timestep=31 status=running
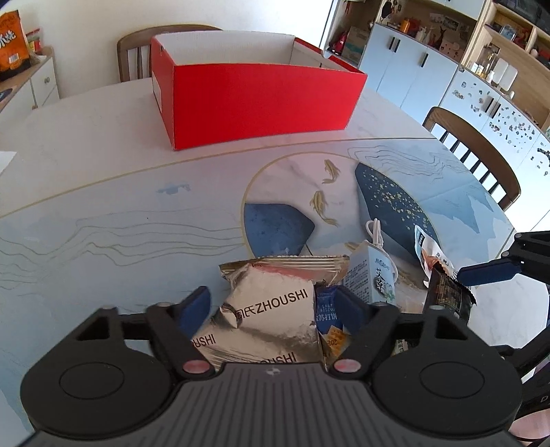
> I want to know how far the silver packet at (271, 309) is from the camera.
14.4 cm
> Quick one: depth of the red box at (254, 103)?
28.1 cm
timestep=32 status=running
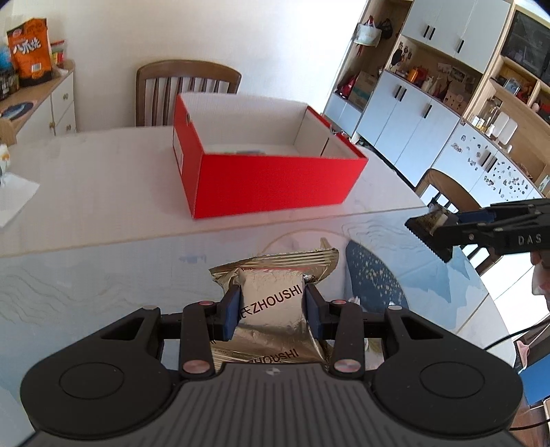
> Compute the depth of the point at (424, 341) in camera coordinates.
6.3 cm
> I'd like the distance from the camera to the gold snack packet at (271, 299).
14.3 cm
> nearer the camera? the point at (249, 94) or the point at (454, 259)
The point at (454, 259)
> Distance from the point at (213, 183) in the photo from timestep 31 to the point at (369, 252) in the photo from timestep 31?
16.8 cm
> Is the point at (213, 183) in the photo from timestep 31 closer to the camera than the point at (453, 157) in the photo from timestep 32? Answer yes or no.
Yes
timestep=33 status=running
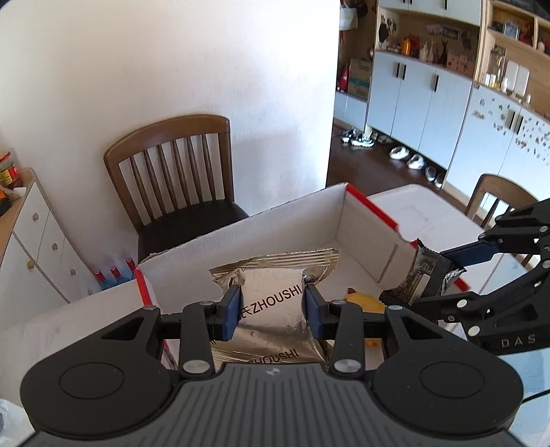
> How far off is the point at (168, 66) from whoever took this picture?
66.8 cm
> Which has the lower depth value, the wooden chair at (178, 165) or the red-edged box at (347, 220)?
The red-edged box
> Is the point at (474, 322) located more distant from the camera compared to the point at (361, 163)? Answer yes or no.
No
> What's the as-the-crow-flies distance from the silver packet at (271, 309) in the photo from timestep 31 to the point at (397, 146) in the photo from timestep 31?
40.9 cm
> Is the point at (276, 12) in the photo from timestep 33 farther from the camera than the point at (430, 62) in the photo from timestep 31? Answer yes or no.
No
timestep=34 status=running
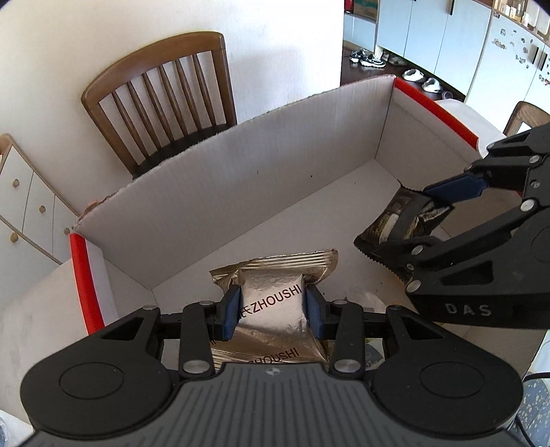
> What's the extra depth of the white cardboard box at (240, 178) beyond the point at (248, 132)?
2.7 cm
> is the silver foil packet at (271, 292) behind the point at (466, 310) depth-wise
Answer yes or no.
Yes
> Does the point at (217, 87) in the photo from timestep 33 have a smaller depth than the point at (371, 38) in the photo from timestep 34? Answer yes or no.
Yes
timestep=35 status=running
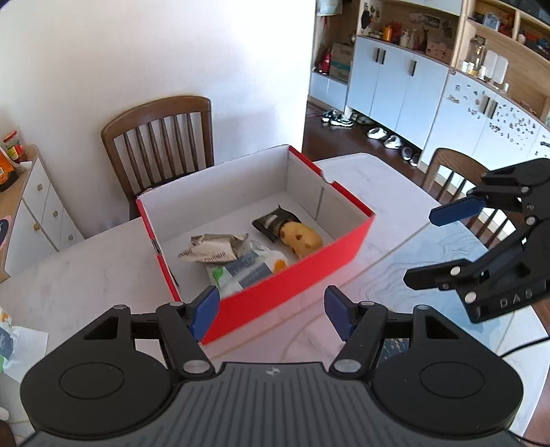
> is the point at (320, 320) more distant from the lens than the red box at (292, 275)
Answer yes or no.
Yes
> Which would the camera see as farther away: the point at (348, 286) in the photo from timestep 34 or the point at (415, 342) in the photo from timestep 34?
The point at (348, 286) in the photo from timestep 34
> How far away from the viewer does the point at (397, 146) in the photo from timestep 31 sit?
41.6 cm
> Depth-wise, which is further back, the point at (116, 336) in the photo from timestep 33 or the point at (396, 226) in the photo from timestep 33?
The point at (396, 226) in the photo from timestep 33
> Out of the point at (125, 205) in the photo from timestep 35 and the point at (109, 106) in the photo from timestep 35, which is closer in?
The point at (109, 106) in the photo from timestep 35
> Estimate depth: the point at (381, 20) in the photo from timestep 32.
208.7 cm
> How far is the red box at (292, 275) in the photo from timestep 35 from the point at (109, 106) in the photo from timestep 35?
93.7 cm
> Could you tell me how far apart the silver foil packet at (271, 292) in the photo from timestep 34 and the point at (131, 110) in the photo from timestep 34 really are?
79.3 cm
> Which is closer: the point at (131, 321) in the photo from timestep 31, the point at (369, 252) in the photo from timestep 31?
The point at (131, 321) in the photo from timestep 31
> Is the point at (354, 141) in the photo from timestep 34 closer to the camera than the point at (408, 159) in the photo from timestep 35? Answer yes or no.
Yes
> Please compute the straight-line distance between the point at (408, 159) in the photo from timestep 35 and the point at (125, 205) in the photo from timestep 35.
224.1 cm
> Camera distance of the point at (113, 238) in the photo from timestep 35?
42.3 cm
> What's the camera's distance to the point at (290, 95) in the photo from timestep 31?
29.0 cm
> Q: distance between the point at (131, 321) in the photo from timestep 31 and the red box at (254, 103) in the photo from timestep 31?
27.3 cm
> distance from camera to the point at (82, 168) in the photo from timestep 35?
83.3 cm
